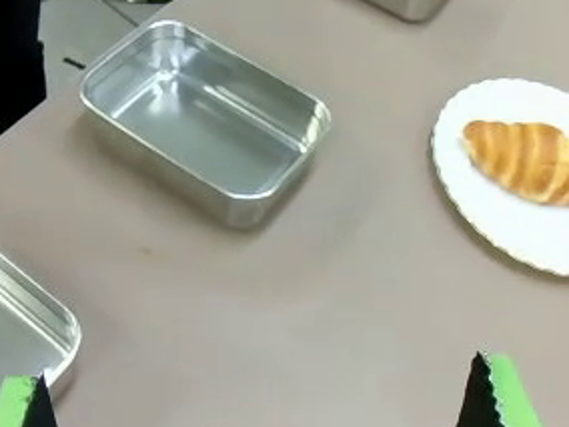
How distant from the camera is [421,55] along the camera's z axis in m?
0.725

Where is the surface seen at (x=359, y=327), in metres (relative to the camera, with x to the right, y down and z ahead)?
(0.057, 0.084, 0.535)

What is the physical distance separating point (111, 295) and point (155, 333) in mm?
44

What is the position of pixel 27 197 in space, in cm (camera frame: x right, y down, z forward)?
(-20.3, -1.2, 55.0)

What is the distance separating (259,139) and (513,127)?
0.230 meters

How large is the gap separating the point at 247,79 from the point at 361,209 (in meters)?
0.146

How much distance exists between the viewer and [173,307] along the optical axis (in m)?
0.518

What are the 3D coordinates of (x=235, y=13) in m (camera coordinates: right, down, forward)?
(-0.048, -0.203, 0.719)

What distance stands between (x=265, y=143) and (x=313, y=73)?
0.108 m

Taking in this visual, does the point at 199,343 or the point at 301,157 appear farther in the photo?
the point at 301,157

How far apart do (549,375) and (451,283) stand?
108mm

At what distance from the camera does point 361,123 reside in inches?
25.76

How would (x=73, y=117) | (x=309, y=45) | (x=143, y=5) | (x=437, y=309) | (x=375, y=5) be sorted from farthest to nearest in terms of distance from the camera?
(x=143, y=5)
(x=375, y=5)
(x=309, y=45)
(x=73, y=117)
(x=437, y=309)

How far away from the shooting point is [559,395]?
0.526 metres

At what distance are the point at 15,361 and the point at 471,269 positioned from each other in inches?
14.17

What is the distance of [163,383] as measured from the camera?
19.01 inches

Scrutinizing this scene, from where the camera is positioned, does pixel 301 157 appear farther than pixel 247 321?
Yes

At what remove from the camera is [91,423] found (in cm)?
45.8

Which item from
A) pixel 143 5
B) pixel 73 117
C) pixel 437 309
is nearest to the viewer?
pixel 437 309

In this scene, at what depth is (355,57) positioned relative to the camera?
27.89 inches

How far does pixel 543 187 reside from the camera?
60.7cm

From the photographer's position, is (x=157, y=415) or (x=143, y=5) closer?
(x=157, y=415)

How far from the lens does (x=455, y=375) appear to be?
52.4 cm
